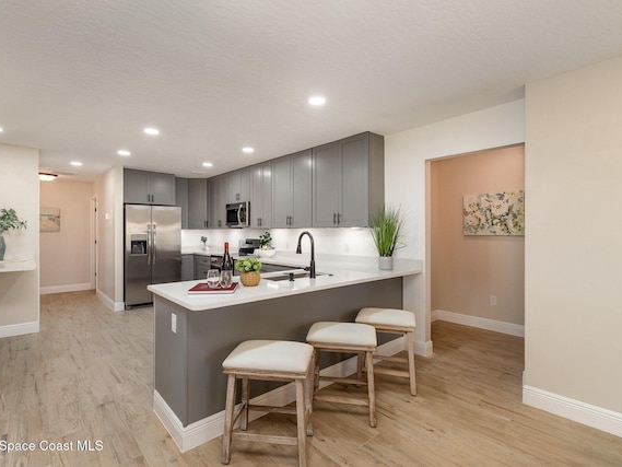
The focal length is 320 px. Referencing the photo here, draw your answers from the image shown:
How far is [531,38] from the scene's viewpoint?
6.23ft

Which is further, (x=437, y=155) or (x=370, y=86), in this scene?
(x=437, y=155)

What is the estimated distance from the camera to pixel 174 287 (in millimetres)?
2320

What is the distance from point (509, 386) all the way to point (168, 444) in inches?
107

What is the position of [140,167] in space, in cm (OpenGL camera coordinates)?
(-295, 113, -546)

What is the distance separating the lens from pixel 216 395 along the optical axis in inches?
82.8

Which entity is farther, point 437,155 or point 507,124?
point 437,155

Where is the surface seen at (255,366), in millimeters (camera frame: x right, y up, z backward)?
(-308, -735, -1757)

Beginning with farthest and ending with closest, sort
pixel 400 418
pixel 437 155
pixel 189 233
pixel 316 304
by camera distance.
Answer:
1. pixel 189 233
2. pixel 437 155
3. pixel 316 304
4. pixel 400 418

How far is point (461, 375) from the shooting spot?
3.00 meters

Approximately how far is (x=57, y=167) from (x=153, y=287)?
15.1 ft

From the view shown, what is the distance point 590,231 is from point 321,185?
105 inches

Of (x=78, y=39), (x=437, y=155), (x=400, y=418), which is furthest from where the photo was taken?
(x=437, y=155)

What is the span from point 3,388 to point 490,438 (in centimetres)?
381

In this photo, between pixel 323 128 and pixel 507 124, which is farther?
pixel 323 128

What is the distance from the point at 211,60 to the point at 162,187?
4.38 m

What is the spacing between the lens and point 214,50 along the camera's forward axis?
6.39 ft

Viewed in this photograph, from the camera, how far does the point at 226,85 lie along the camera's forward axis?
2441 millimetres

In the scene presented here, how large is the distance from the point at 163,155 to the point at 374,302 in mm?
3625

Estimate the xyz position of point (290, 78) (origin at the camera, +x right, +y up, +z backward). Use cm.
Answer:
(-15, 113, -232)

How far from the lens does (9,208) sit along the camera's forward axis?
4.02 m

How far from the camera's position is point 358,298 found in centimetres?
311

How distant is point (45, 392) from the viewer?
2.61 m
